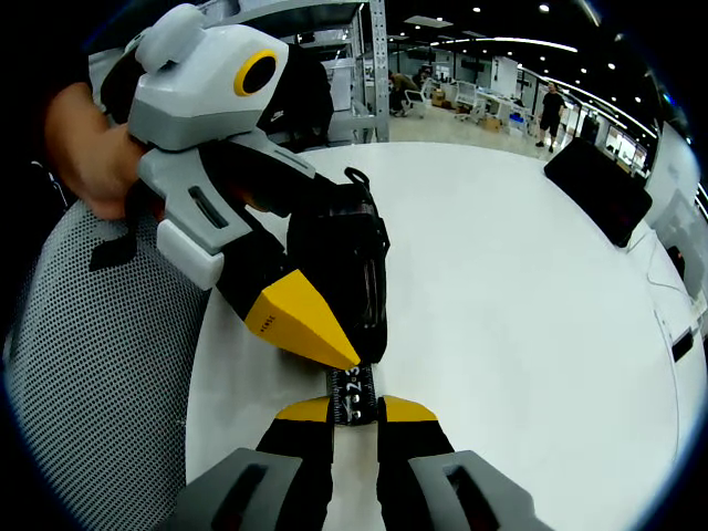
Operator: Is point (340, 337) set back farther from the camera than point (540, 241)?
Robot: no
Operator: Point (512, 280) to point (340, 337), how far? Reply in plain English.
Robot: The actual distance between point (512, 280) and point (340, 337) is close to 16.9 cm.
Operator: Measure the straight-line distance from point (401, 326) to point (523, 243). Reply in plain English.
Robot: Straight-line distance, point (401, 326) to point (523, 243): 17.0 cm.
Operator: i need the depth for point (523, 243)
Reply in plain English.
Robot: The camera sees point (523, 243) at a depth of 20.2 cm.
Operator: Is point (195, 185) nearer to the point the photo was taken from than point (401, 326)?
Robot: yes
